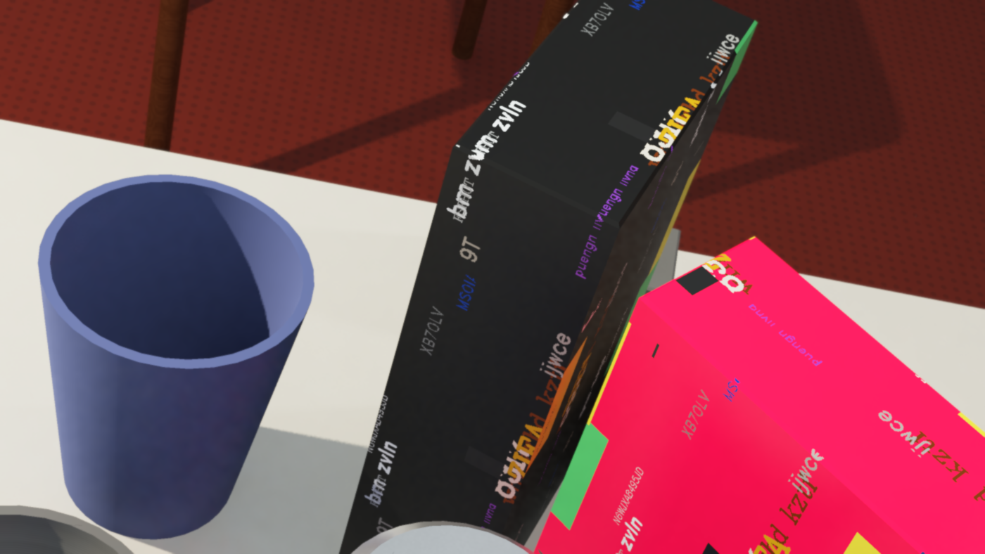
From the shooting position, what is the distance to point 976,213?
7.322ft

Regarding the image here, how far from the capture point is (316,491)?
1.649 feet

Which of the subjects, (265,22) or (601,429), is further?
(265,22)

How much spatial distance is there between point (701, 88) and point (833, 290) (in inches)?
9.83

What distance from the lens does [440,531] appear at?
13.12 inches

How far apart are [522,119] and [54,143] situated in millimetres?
268

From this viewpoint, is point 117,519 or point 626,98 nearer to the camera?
point 626,98

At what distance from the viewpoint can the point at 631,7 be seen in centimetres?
40.8

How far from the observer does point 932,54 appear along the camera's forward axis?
97.88 inches

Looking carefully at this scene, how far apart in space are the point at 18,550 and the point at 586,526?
0.531 feet

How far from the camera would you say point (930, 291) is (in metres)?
2.094

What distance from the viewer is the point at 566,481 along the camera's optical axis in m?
0.376

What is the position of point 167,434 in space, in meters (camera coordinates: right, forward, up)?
(-0.084, 0.435, -0.041)

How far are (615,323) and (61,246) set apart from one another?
0.146 metres

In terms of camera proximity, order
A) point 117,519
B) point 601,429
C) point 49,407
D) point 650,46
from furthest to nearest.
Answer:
point 49,407 → point 117,519 → point 650,46 → point 601,429

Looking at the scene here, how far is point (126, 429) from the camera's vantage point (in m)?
0.434

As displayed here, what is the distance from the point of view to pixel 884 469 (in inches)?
12.49

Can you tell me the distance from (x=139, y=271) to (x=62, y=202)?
0.104 meters

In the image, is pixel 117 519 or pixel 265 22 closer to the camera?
pixel 117 519

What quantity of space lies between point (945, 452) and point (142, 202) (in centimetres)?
23.3

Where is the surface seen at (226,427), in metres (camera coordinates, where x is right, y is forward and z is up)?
(-0.070, 0.442, -0.039)

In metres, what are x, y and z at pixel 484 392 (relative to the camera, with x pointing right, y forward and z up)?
(-0.002, 0.395, -0.027)

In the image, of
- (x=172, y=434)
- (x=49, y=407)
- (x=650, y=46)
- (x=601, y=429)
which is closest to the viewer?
(x=601, y=429)
